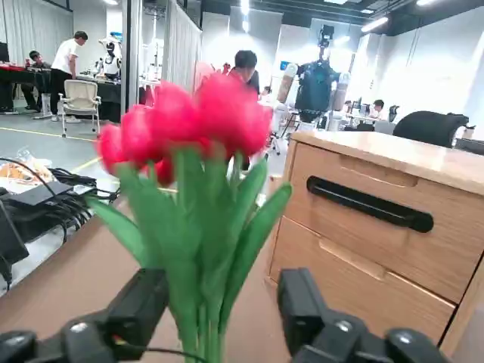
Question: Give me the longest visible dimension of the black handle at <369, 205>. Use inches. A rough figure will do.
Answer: Approximately 8 in

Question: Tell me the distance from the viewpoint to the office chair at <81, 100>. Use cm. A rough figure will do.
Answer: Approximately 466 cm

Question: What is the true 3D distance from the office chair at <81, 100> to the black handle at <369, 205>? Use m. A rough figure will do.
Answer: Approximately 5.26 m

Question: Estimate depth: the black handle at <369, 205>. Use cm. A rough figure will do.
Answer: Approximately 43 cm

